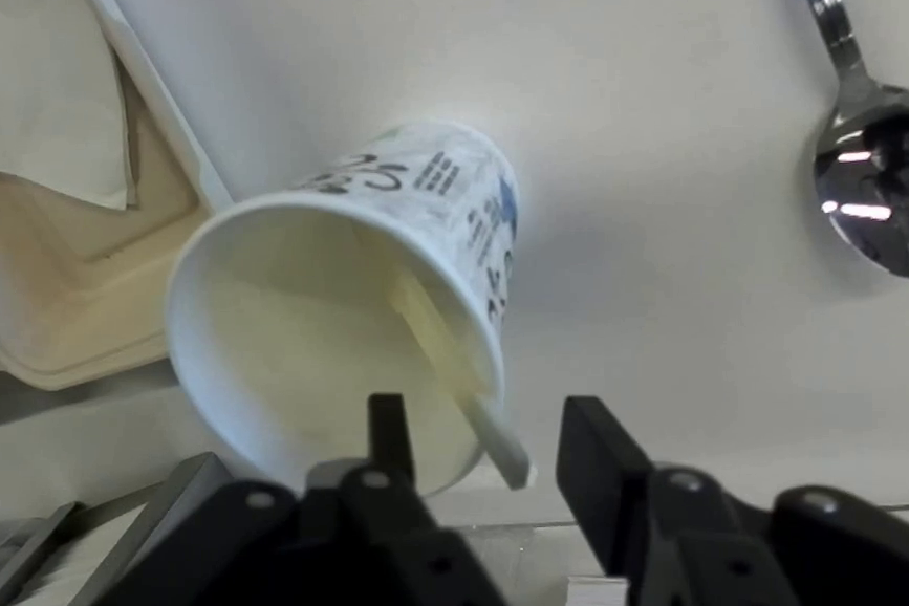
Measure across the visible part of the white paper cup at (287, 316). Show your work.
True size ≈ 8.6 cm
Endpoints: (167, 323), (505, 305)
Size in pixels = sqrt((505 - 167)^2 + (323 - 305)^2) = 338 px
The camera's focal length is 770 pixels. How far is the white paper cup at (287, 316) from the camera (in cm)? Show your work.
Distance from the camera = focal length * true size / size in pixels = 770 * 8.6 / 338 = 19.6 cm
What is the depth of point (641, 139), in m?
0.242
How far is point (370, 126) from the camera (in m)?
0.270
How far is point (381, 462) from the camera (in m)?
0.134
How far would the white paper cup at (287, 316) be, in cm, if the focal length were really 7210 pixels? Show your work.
Distance from the camera = focal length * true size / size in pixels = 7210 * 8.6 / 338 = 183.4 cm
